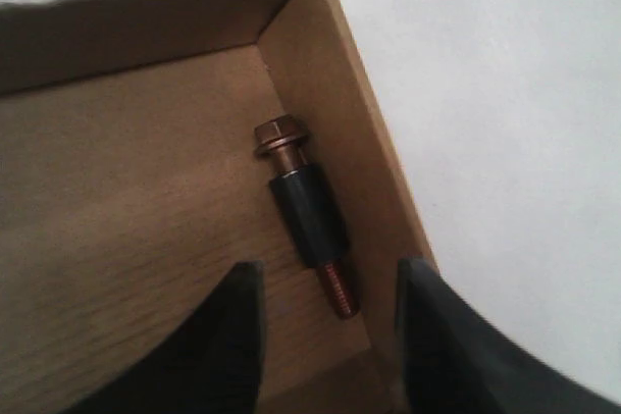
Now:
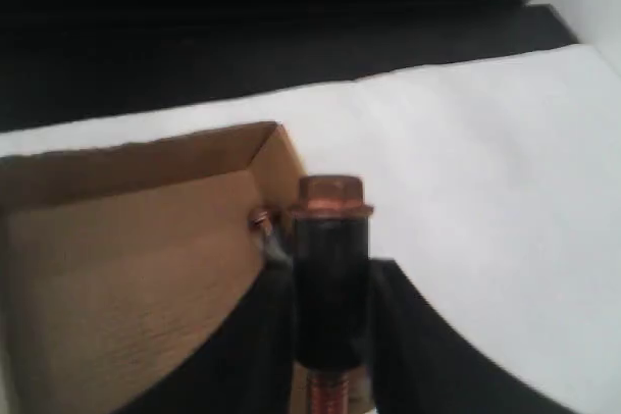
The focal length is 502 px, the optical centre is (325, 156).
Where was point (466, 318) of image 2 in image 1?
[510, 308]
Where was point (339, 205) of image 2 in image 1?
moved
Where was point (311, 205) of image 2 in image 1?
moved
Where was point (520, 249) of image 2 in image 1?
[576, 212]
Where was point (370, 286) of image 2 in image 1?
on the gripper
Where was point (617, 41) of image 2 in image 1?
out of view
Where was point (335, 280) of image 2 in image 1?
moved
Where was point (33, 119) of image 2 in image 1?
out of view
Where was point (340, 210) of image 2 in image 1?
moved
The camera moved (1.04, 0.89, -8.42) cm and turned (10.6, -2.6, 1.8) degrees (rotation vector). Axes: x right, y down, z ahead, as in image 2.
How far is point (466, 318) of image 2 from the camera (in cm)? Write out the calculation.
Match in image 1: (510, 308)
Lens distortion: small
With the camera's turn undone = (510, 308) rotated by (-10.6, 2.6, -1.8) degrees = (559, 414)
Shift in y = 414 - 318 = 96 px
Pixels from centre = 414 - 156 = 258 px
Depth = (focal length * move down - pixels from centre * move ahead) / shift = (502 * 0.89 - 258 * (-8.42)) / 96 = (446.78 - (-2172.36)) / 96 = 2619.14 / 96 = 27.3 cm
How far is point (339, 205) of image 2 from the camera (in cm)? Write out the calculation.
Match in image 1: it moved, so can't triangulate
Depth by eye ~ 10.6 cm
